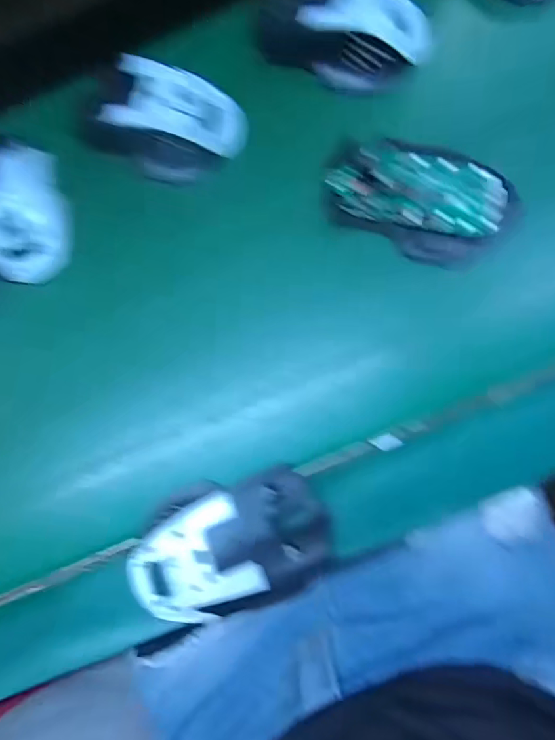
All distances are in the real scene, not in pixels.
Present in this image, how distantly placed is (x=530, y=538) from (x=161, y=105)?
1.359 ft

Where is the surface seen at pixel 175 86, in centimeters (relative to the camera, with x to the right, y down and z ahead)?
(-6.7, -18.6, 30.5)

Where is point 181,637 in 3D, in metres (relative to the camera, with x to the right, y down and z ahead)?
(-0.086, 0.239, 0.414)

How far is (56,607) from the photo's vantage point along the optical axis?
0.281 meters

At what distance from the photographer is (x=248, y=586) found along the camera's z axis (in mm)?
240

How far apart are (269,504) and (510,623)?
0.232 meters

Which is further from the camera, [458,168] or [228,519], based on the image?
[458,168]

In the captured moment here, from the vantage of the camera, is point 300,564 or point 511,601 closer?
point 300,564

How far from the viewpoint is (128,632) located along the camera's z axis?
0.886ft

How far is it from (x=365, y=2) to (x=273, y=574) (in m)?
0.351

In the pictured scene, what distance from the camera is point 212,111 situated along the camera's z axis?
0.313 metres

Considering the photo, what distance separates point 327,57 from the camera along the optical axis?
1.016 ft

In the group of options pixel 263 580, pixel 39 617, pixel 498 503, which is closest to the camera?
pixel 263 580

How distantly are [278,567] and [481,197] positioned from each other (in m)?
0.248

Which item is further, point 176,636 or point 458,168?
point 176,636

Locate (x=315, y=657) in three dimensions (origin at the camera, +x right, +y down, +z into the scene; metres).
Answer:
(0.028, 0.217, 0.350)

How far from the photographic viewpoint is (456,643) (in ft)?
1.116

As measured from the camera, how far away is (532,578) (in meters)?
0.359

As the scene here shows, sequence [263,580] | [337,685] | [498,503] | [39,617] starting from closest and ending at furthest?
[263,580]
[39,617]
[337,685]
[498,503]

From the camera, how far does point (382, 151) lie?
0.968ft

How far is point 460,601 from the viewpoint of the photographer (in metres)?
0.354

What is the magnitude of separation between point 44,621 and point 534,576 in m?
0.350

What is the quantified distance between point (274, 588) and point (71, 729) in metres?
0.480
